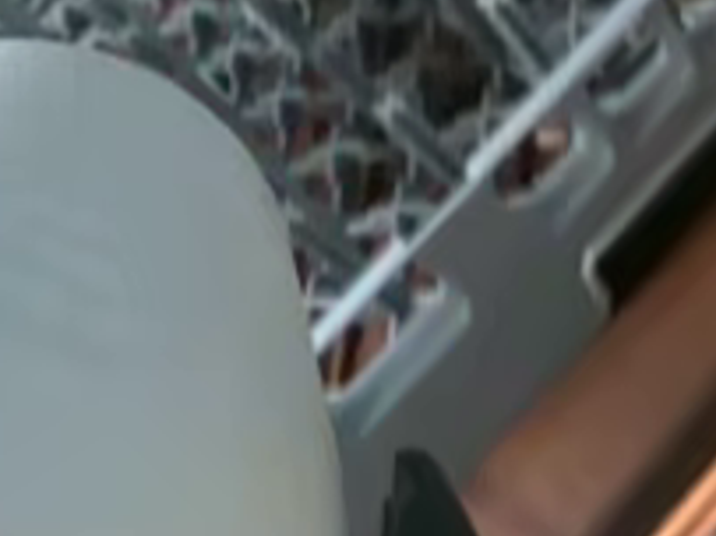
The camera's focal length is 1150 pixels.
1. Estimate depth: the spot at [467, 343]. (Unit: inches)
about 15.7 inches
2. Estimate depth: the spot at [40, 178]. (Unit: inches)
about 3.9 inches
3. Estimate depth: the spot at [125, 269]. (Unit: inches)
about 3.6 inches
